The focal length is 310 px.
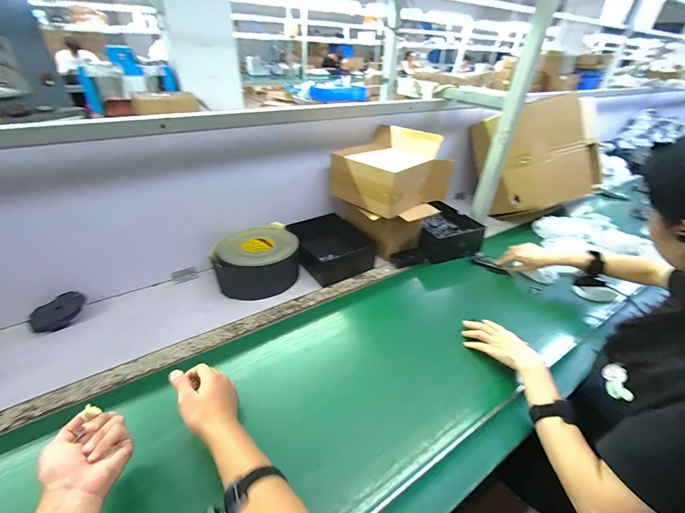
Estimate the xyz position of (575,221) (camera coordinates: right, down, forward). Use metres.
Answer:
(0.851, -0.129, 1.121)

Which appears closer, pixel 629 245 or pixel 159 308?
pixel 159 308

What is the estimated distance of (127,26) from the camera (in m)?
1.934

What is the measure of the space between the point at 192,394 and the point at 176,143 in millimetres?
490

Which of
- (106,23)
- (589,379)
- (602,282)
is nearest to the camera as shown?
(589,379)

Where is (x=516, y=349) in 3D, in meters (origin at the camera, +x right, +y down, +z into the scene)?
(0.342, 0.184, 0.605)

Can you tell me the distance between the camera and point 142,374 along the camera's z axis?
57.0 cm

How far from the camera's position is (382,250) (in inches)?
35.23

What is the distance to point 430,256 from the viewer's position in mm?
938

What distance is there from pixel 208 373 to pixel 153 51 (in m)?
2.387

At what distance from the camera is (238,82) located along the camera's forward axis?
8.188 ft

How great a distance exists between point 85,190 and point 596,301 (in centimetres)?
121.6

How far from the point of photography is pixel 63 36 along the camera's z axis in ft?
5.211

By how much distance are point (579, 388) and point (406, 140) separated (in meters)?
0.710

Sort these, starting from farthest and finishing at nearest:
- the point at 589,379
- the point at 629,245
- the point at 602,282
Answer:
the point at 629,245 > the point at 602,282 > the point at 589,379

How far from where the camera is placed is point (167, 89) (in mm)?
1997

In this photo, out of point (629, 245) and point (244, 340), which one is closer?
point (244, 340)

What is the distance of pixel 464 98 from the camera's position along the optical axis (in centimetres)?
97.0

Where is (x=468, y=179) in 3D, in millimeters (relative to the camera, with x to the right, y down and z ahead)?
(541, -332, 1316)

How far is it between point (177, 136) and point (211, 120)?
0.260 ft

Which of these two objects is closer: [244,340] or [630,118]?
[244,340]

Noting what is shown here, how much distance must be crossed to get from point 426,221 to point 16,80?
1.758 m

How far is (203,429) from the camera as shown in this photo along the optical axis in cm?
44.5
